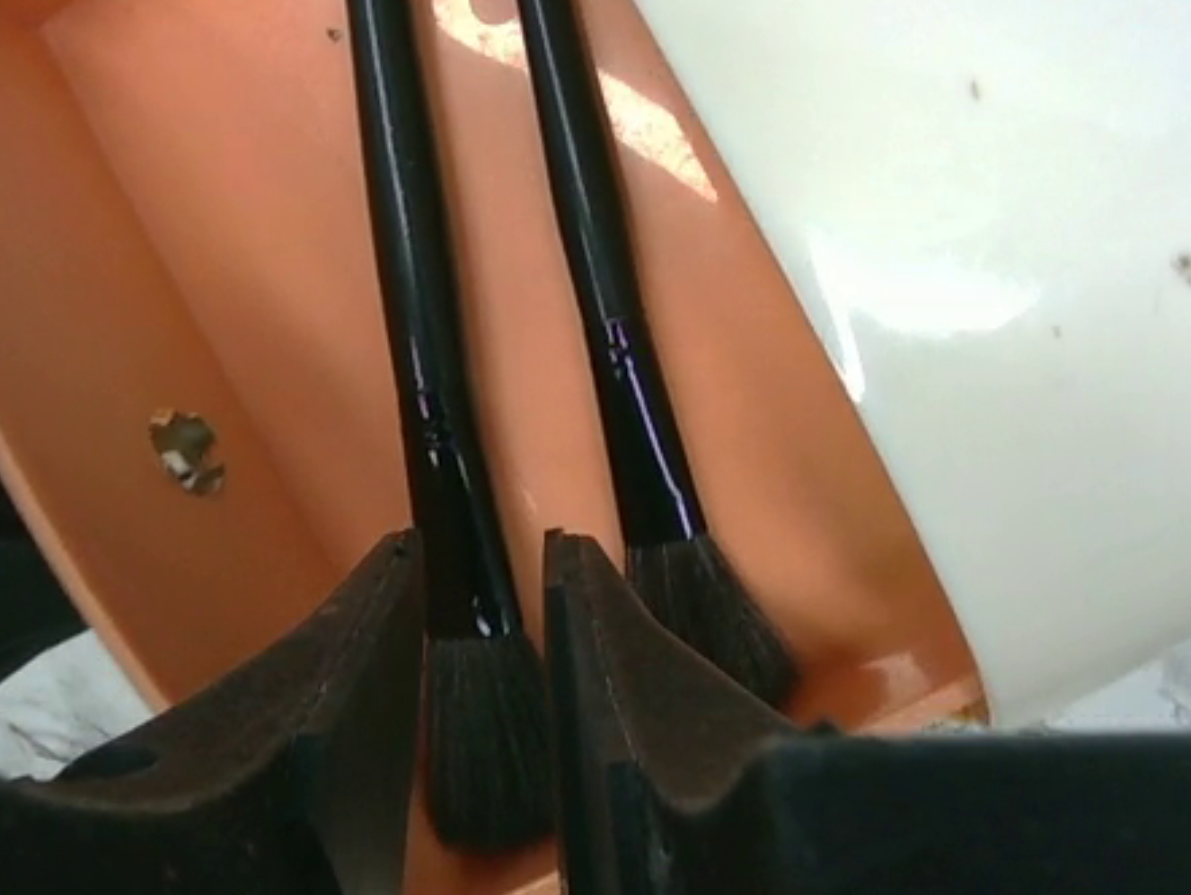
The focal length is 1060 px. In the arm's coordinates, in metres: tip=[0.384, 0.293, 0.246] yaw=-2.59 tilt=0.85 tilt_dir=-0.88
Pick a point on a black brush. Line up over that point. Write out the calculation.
Black brush: at (489, 775)
Going straight down, the gripper lands at: (542, 518)
Gap right in the picture ≈ -0.009 m
Gap up in the picture ≈ -0.045 m
Picture right, in the arm's axes = (cos(yaw), sin(yaw)) = (cos(-2.59), sin(-2.59)) = (-0.852, -0.524)
Picture up, in the arm's axes = (-sin(yaw), cos(yaw)) = (0.524, -0.852)
Move = gap right × picture right + gap up × picture up = -0.009 × (-0.852, -0.524) + (-0.045) × (0.524, -0.852) = (-0.016, 0.043) m
Goal = tip + move = (0.384, 0.293) + (-0.016, 0.043) = (0.368, 0.336) m
Distance to move = √((-0.016)² + 0.043²) = 0.046 m
Lined up before the move (within 0.02 m)? 0.046 ≥ 0.02, so no
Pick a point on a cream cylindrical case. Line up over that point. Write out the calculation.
Cream cylindrical case: at (1022, 36)
Going straight down, the gripper lands at: (542, 518)
Gap right in the picture ≈ 0.063 m
Gap up in the picture ≈ 0.059 m
Picture right, in the arm's axes = (cos(yaw), sin(yaw)) = (cos(-2.59), sin(-2.59)) = (-0.852, -0.524)
Picture up, in the arm's axes = (-sin(yaw), cos(yaw)) = (0.524, -0.852)
Move = gap right × picture right + gap up × picture up = 0.063 × (-0.852, -0.524) + 0.059 × (0.524, -0.852) = (-0.023, -0.083) m
Goal = tip + move = (0.384, 0.293) + (-0.023, -0.083) = (0.361, 0.210) m
Distance to move = √((-0.023)² + (-0.083)²) = 0.086 m
Lined up before the move (within 0.02 m)? 0.086 ≥ 0.02, so no
